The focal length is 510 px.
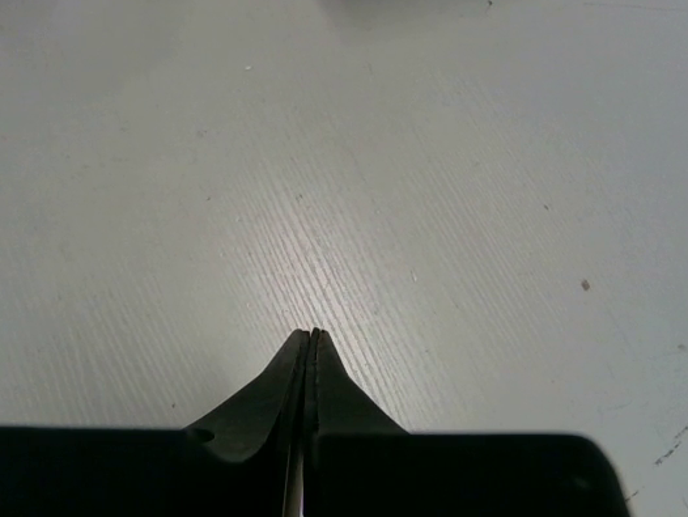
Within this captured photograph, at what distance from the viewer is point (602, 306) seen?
32.3 centimetres

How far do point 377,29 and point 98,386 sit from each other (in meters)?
0.28

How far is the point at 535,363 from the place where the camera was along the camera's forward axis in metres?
0.30

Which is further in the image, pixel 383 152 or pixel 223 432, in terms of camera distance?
pixel 383 152

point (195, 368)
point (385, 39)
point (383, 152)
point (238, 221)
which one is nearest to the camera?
point (195, 368)

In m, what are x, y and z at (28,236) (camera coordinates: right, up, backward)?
(-0.173, 0.012, -0.276)

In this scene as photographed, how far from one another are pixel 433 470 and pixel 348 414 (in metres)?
0.06

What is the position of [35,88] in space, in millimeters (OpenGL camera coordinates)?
(-181, 100, -300)

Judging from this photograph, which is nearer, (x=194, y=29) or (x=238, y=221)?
(x=238, y=221)

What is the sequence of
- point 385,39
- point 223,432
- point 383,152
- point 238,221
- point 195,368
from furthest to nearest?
point 385,39, point 383,152, point 238,221, point 195,368, point 223,432

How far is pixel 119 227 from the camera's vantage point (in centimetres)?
28.6

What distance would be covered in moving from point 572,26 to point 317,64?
0.630 feet

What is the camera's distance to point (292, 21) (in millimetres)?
341

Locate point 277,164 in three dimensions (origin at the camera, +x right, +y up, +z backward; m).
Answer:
(-0.040, 0.056, -0.312)

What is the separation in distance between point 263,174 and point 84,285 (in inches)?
4.67

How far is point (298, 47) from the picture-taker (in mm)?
336

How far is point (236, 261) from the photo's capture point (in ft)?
0.96

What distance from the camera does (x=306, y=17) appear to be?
0.34 metres

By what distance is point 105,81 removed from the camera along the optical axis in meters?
0.31

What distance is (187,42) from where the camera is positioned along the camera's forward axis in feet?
1.06

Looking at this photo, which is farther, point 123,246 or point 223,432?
point 123,246

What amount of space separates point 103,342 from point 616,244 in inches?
12.53

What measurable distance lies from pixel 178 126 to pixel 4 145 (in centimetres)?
9.7
